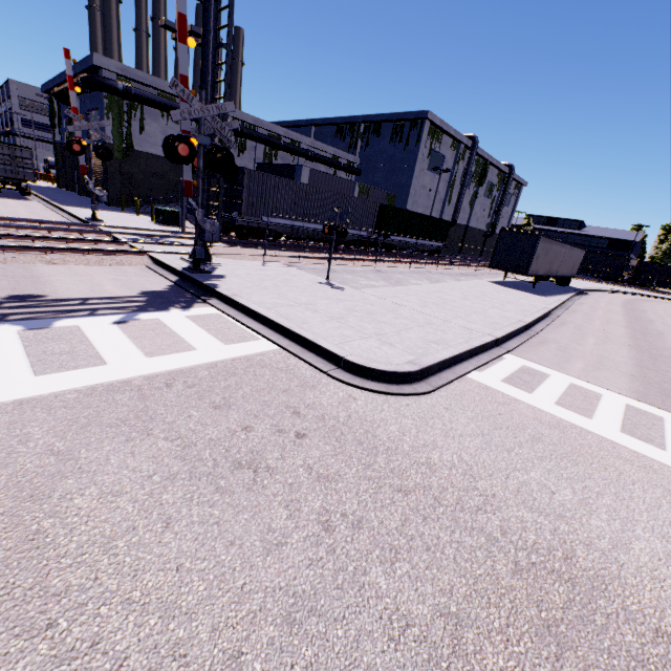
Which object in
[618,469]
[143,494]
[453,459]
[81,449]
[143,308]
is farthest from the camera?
[143,308]

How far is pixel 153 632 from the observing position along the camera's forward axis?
216cm

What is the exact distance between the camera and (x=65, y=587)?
2.31m

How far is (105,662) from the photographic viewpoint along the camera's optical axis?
199cm

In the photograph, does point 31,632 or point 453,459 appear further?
point 453,459

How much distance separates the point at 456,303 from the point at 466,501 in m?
10.9

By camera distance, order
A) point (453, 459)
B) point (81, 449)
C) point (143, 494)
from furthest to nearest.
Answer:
point (453, 459) → point (81, 449) → point (143, 494)

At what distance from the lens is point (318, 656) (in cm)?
219

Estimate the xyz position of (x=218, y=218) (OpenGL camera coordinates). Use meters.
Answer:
(-4.18, 4.18, -11.98)

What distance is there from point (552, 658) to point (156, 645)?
272 cm

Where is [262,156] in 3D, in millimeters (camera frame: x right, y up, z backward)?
(-8070, 19797, -37156)

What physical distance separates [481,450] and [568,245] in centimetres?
2959

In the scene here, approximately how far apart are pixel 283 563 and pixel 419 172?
47.5 m

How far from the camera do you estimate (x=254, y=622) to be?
7.57ft

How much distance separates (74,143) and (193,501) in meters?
21.0

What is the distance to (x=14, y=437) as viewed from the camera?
3471 millimetres

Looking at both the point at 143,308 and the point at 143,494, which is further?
the point at 143,308

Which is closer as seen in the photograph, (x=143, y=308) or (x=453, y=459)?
(x=453, y=459)

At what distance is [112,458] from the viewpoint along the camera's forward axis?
11.3 ft

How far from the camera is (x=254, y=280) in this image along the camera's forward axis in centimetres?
1118

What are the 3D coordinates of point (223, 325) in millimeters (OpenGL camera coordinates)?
(-2505, 223, -7527)

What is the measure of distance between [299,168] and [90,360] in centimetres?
3166

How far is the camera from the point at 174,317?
24.6ft
